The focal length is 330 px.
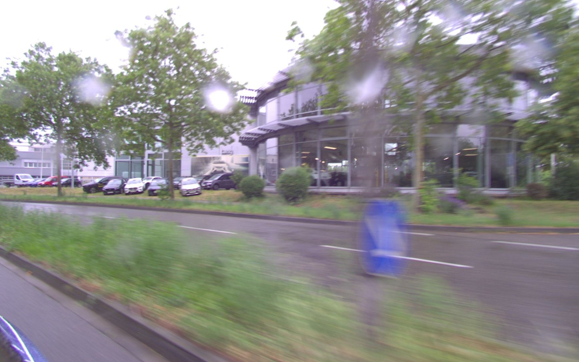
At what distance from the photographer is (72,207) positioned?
2207cm

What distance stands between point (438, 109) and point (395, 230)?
263 inches

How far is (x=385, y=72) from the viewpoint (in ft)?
7.91

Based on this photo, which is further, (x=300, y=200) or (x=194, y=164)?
(x=194, y=164)

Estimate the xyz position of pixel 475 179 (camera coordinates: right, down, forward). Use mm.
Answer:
(10720, -78, 19173)

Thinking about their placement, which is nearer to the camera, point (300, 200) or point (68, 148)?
point (300, 200)

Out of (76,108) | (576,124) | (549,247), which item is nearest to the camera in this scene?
(549,247)

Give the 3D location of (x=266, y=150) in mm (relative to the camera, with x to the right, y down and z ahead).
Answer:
(-2137, -2685, 29527)

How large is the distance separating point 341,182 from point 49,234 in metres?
21.5

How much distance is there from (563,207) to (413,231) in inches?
541

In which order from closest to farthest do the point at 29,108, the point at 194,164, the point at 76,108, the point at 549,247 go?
the point at 549,247, the point at 29,108, the point at 76,108, the point at 194,164

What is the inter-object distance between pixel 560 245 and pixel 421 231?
3277 millimetres

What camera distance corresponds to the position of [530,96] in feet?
41.0

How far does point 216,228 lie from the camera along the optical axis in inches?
433

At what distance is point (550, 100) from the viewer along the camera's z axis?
15.3 metres

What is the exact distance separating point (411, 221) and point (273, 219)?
4.89 meters

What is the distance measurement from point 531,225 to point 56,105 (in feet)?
94.8

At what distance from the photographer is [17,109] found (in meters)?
25.0

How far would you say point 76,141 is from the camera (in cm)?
2922

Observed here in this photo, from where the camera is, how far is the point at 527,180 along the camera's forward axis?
962 inches

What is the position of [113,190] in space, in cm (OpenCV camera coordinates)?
(-1865, 98, 3373)

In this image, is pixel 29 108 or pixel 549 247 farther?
pixel 29 108

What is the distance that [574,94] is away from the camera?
565 inches
